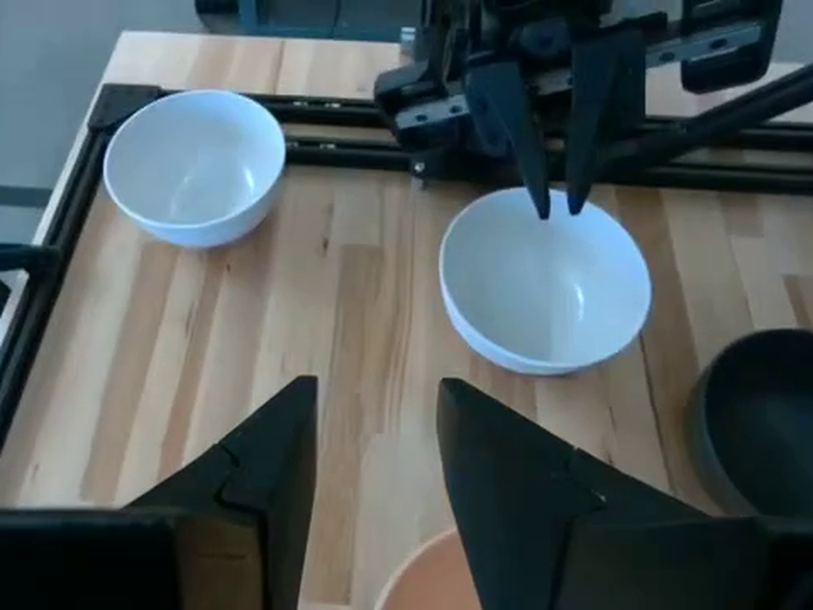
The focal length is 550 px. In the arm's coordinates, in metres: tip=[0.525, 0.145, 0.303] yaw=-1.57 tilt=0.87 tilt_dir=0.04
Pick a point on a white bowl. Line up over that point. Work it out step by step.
White bowl: pixel (542, 278)
Going straight down, the gripper lands at: (373, 558)
Gap right in the picture ≈ 0.149 m
Gap up in the picture ≈ 0.214 m
Picture right, in the arm's axes = (cos(yaw), sin(yaw)) = (cos(-1.57), sin(-1.57)) = (0.001, -1.000)
Picture up, in the arm's axes = (-sin(yaw), cos(yaw)) = (1.000, 0.001)
Move = gap right · picture right + gap up · picture up = 0.149 · (0.001, -1.000) + 0.214 · (1.000, 0.001) = (0.214, -0.149) m
Goal = tip + move = (0.525, 0.145) + (0.214, -0.149) = (0.739, -0.004) m
Distance to move = √(0.214² + (-0.149)²) = 0.261 m
Already lined up (within 0.02 m)? 0.261 ≥ 0.02, so no
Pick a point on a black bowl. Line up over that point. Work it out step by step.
Black bowl: pixel (783, 397)
Going straight down, the gripper lands at: (373, 558)
Gap right in the picture ≈ 0.305 m
Gap up in the picture ≈ 0.104 m
Picture right, in the arm's axes = (cos(yaw), sin(yaw)) = (cos(-1.57), sin(-1.57)) = (0.001, -1.000)
Picture up, in the arm's axes = (-sin(yaw), cos(yaw)) = (1.000, 0.001)
Move = gap right · picture right + gap up · picture up = 0.305 · (0.001, -1.000) + 0.104 · (1.000, 0.001) = (0.104, -0.305) m
Goal = tip + move = (0.525, 0.145) + (0.104, -0.305) = (0.629, -0.160) m
Distance to move = √(0.104² + (-0.305)²) = 0.322 m
Already lined up (within 0.02 m)? 0.322 ≥ 0.02, so no
